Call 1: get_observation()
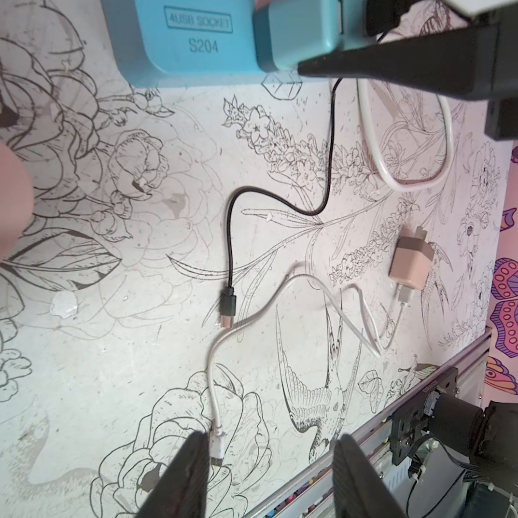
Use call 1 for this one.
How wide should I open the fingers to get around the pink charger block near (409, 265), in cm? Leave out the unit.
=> 4.0
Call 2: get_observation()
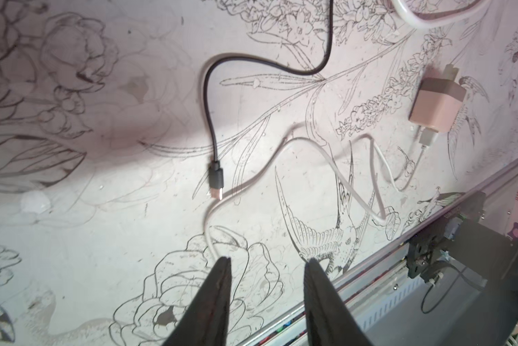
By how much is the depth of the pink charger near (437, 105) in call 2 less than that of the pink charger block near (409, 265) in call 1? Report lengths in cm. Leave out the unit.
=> 11.2
